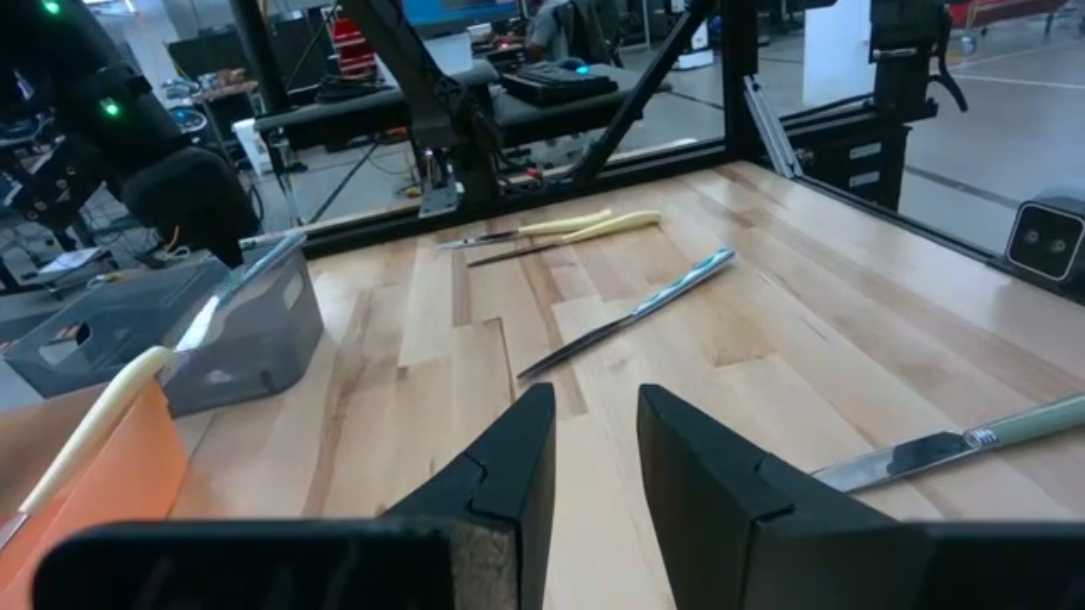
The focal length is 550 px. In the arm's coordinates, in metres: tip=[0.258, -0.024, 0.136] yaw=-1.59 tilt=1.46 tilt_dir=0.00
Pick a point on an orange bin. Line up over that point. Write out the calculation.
Orange bin: at (122, 488)
Where the gripper would land: below the image
Error right in the image: about -0.263 m
Error up in the image: about 0.128 m
Image right, in the arm's axes = (cos(yaw), sin(yaw)) = (cos(-1.59), sin(-1.59)) = (-0.019, -1.000)
Image up, in the arm's axes = (-sin(yaw), cos(yaw)) = (1.000, -0.019)
Move = error right * image right + error up * image up = -0.263 * (-0.019, -1.000) + 0.128 * (1.000, -0.019) = (0.133, 0.261) m
New position = tip + move = (0.258, -0.024) + (0.133, 0.261) = (0.391, 0.237) m
Length of the move = sqrt(0.133^2 + 0.261^2) = 0.293 m
Lined up already (within 0.02 m)? 0.293 >= 0.02, so no
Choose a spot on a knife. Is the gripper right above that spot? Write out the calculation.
Knife: at (936, 449)
Where the gripper would land: below the image
Error right in the image: about 0.156 m
Error up in the image: about 0.120 m
Image right, in the arm's axes = (cos(yaw), sin(yaw)) = (cos(-1.59), sin(-1.59)) = (-0.019, -1.000)
Image up, in the arm's axes = (-sin(yaw), cos(yaw)) = (1.000, -0.019)
Move = error right * image right + error up * image up = 0.156 * (-0.019, -1.000) + 0.120 * (1.000, -0.019) = (0.117, -0.158) m
New position = tip + move = (0.258, -0.024) + (0.117, -0.158) = (0.375, -0.182) m
Length of the move = sqrt(0.117^2 + (-0.158)^2) = 0.197 m
Lined up (within 0.02 m)? 0.197 >= 0.02, so no
